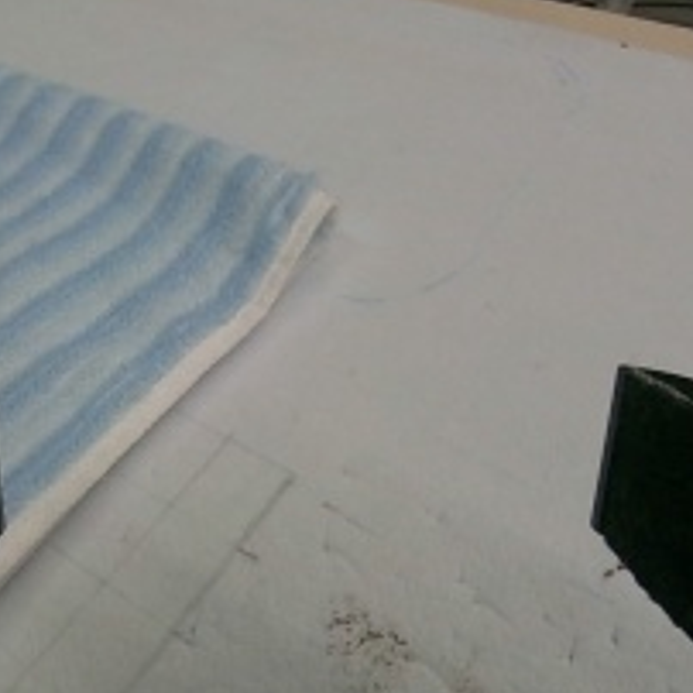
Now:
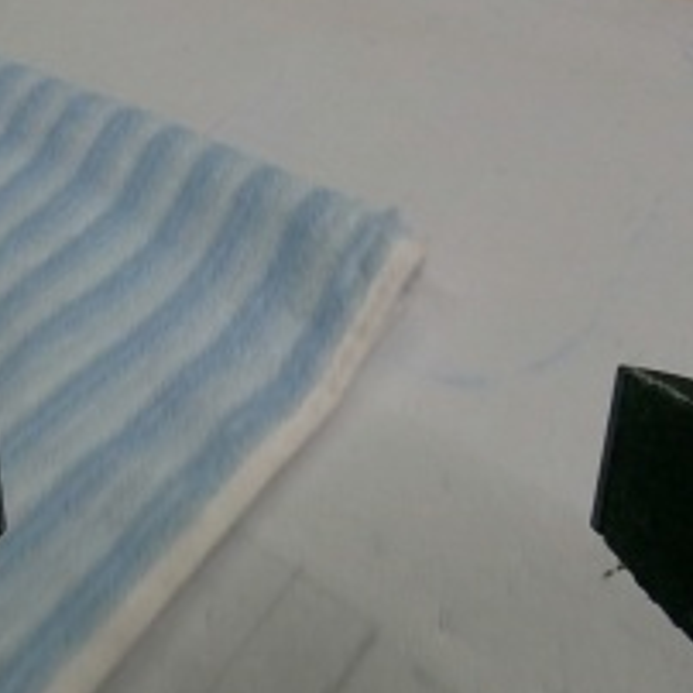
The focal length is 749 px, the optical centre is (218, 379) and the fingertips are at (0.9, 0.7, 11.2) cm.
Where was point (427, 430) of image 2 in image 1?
[338, 332]
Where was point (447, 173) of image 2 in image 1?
[356, 147]
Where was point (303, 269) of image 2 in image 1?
[238, 215]
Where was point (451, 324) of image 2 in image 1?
[357, 259]
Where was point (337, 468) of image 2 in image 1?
[265, 359]
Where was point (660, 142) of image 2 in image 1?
[529, 130]
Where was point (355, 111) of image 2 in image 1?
[281, 101]
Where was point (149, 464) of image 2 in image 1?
[107, 354]
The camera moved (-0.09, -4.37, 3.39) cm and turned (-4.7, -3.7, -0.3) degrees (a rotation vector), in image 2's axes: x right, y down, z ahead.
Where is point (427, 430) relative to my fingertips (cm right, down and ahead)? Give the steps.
Match in image 1: (338, 332)
Lens distortion: small
Without the rotation = (338, 332) rotated by (4.7, 3.7, 0.3) degrees = (390, 270)
Disparity in y = 270 − 430 = -160 px
Pixels from centre = 270 − 379 = -109 px
Depth = (focal length × move down − pixels from centre × move ahead) / disparity = (749 × (-4.37) − (-109) × 3.39) / (-160) = (-3273.13 − (-369.51)) / (-160) = -2903.62 / (-160) = 18.1 cm
Right of the camera = (x − centre x) × depth / focal length = (427 − 218) × 18.1 / 749 = 5.1 cm
Down from the camera = (y − centre y) × depth / focal length = (430 − 379) × 18.1 / 749 = 1.2 cm
Offset = (right, down, depth) − fingertips = (5.1, 1.2, 18.1) − (0.9, 0.7, 11.2) = (4.2, 0.5, 6.9) cm
Between the fingers? no
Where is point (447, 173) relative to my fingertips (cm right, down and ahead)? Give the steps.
Match in image 1: (356, 147)
Lens distortion: small
Without the rotation = (356, 147) rotated by (4.7, 3.7, 0.3) degrees = (413, 75)
Disparity in y = 75 − 173 = -98 px
Pixels from centre = 75 − 379 = -304 px
Depth = (focal length × move down − pixels from centre × move ahead) / disparity = (749 × (-4.37) − (-304) × 3.39) / (-98) = (-3273.13 − (-1030.56)) / (-98) = -2242.57 / (-98) = 22.9 cm
Right of the camera = (x − centre x) × depth / focal length = (447 − 218) × 22.9 / 749 = 7.0 cm
Down from the camera = (y − centre y) × depth / focal length = (173 − 379) × 22.9 / 749 = -6.3 cm
Offset = (right, down, depth) − fingertips = (7.0, -6.3, 22.9) − (0.9, 0.7, 11.2) = (6.1, -7.0, 11.7) cm
Between the fingers? no
